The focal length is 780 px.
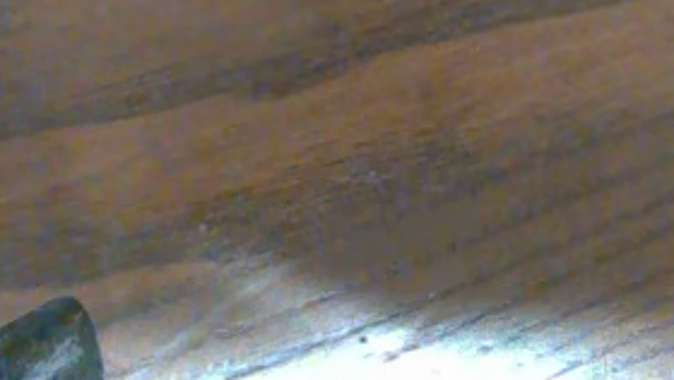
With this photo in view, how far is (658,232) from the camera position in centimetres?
10.9

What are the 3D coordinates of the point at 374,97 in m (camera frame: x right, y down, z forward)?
(0.005, -0.013, 0.107)

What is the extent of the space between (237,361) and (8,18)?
0.055 meters

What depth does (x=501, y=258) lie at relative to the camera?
111 millimetres

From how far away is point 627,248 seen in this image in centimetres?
10.9

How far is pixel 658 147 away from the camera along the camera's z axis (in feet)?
0.348

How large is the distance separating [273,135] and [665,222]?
0.057 m

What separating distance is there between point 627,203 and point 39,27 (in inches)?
3.29

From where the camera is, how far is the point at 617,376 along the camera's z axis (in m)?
0.113

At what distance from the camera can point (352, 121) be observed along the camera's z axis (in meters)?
0.108

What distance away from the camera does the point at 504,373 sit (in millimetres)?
114

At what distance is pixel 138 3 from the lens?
107mm

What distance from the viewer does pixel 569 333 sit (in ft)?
0.369

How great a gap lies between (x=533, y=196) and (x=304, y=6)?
0.135ft

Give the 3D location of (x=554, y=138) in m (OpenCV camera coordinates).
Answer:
(0.031, -0.007, 0.107)

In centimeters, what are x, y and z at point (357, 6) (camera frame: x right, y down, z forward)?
(0.3, -2.5, 10.5)

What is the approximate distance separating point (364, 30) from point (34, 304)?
0.191 ft
